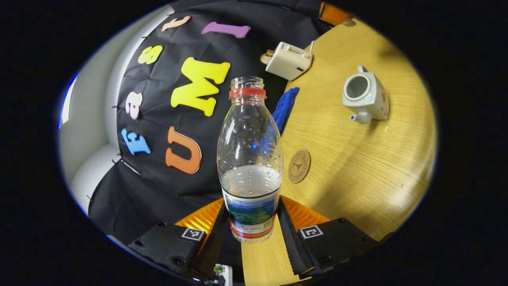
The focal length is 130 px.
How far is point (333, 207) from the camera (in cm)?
16.3
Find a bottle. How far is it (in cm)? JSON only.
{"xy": [249, 144], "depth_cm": 8.8}
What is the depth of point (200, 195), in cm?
75.0
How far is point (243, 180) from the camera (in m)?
0.090
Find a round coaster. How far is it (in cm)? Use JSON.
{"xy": [300, 160], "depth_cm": 33.0}
